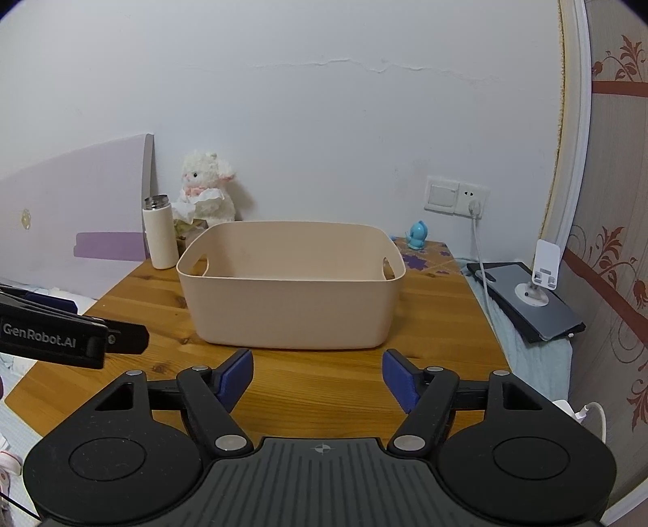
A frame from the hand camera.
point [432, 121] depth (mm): 644
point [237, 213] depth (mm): 825
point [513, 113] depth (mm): 589
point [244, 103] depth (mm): 665
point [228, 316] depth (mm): 360
